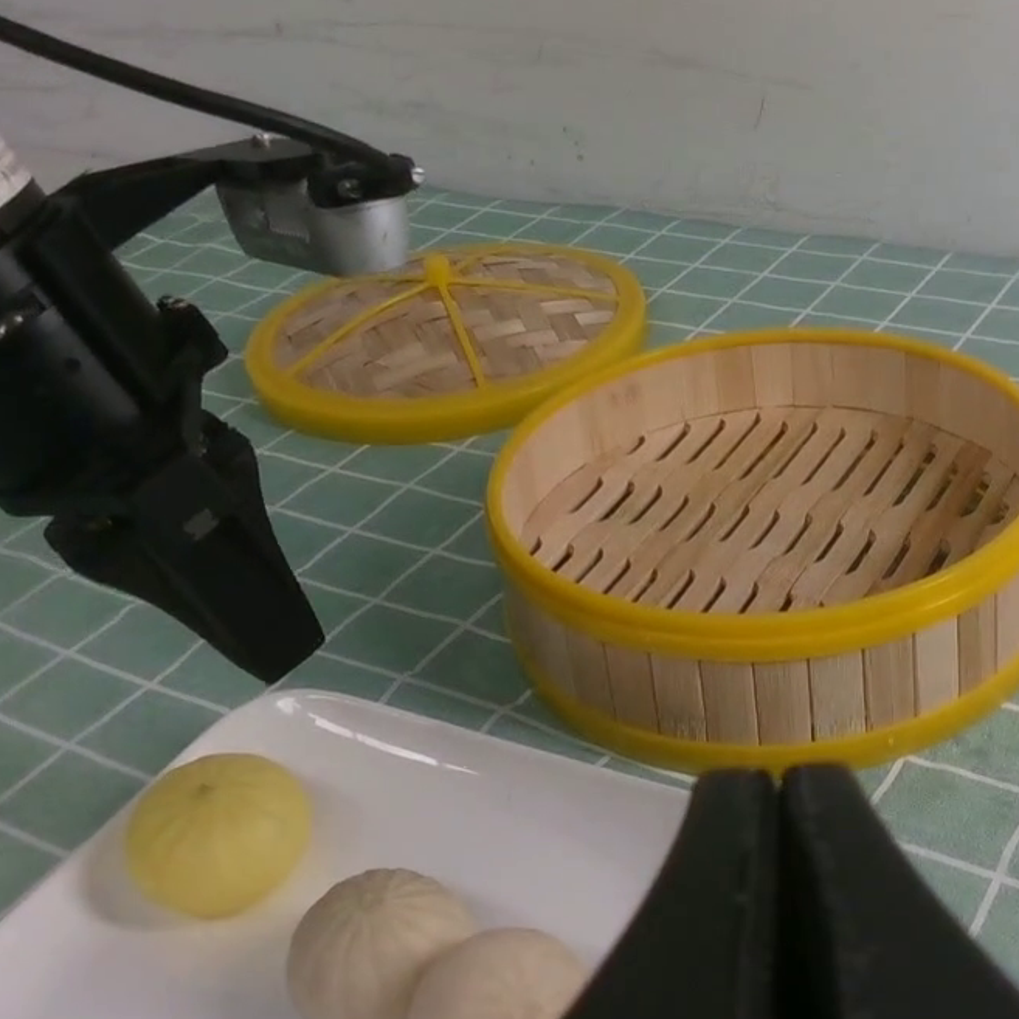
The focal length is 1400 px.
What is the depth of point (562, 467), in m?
0.579
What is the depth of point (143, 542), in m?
0.368
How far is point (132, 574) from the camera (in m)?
0.381
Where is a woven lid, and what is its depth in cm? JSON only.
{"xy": [532, 331], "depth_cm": 75.9}
